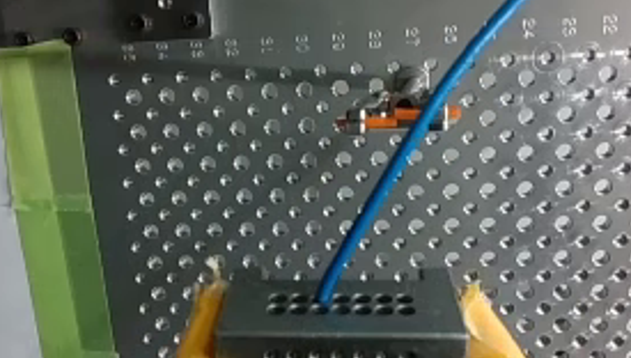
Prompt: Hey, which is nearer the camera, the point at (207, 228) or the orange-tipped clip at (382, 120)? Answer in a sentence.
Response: The orange-tipped clip at (382, 120) is in front.

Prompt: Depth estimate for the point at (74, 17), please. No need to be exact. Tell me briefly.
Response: Estimated at 399 millimeters.

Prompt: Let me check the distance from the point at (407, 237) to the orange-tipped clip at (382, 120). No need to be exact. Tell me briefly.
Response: Around 180 millimeters.

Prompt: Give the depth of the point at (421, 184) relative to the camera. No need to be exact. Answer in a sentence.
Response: Its depth is about 388 millimeters.

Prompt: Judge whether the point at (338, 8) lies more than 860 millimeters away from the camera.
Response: No.

